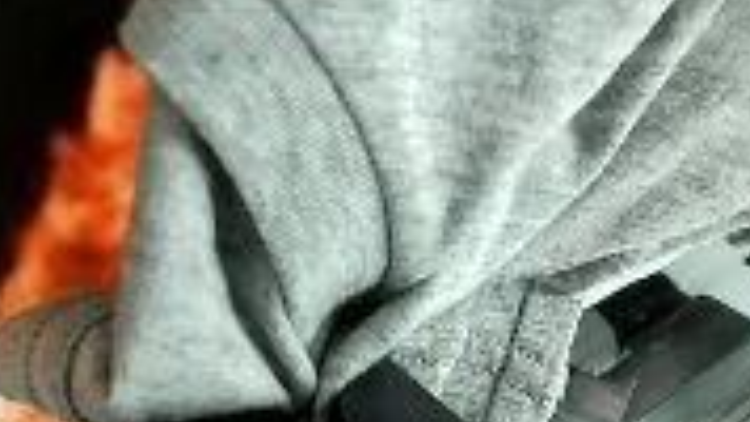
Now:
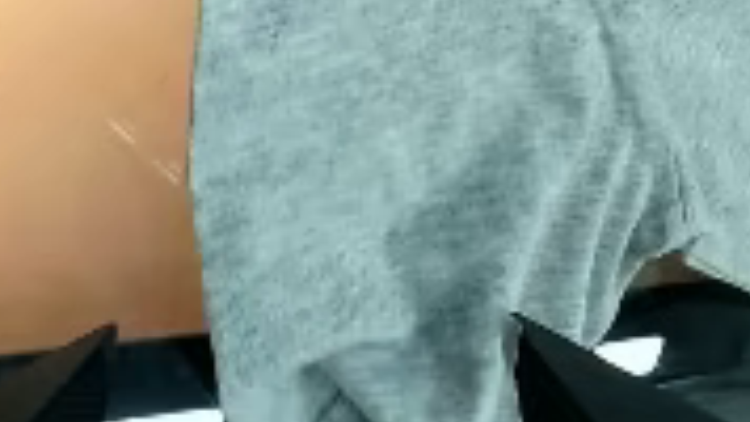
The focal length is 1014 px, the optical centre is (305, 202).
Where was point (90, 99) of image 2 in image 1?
out of view
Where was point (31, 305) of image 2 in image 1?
out of view
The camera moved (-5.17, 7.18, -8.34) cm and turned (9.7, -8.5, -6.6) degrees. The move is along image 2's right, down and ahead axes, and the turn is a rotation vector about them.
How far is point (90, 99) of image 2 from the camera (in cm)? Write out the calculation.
Match in image 1: out of view, so can't triangulate
Estimated depth ≈ 19.2 cm
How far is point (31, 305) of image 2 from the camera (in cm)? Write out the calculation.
Match in image 1: out of view, so can't triangulate
Estimated depth ≈ 20.4 cm
